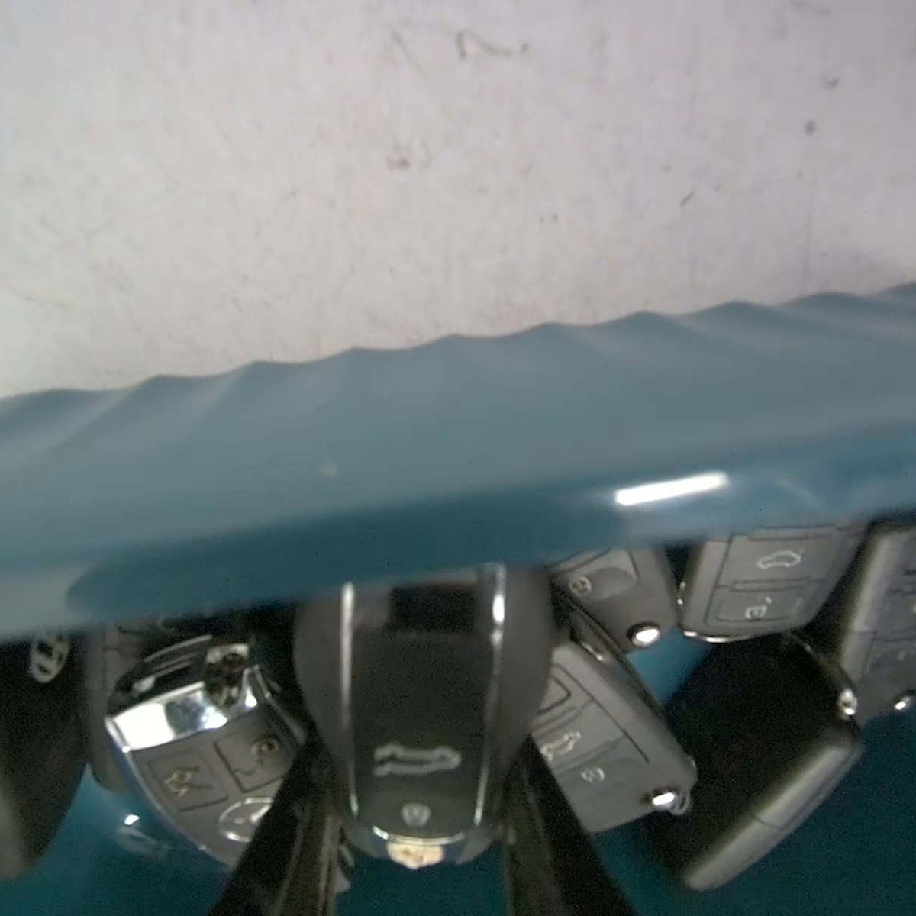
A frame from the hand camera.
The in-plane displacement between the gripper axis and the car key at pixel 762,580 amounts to 0.06 m to the right and 0.03 m up.
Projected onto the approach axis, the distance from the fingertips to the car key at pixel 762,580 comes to 0.01 m.
